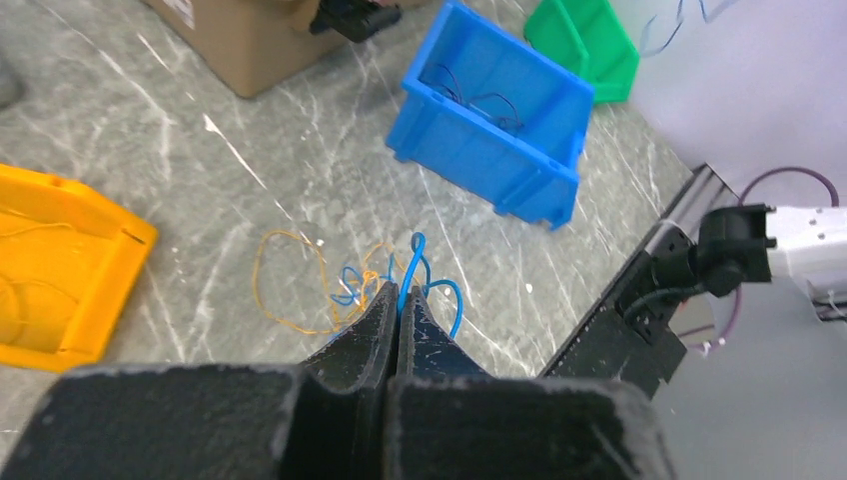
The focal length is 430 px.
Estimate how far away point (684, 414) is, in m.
0.52
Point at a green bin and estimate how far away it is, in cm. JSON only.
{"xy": [574, 32], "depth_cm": 60.3}
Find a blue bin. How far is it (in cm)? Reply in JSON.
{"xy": [509, 85], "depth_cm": 53.4}
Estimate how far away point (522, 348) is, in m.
0.47
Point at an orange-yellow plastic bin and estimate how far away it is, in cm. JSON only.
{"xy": [75, 242], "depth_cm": 34.8}
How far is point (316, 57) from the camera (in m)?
0.50
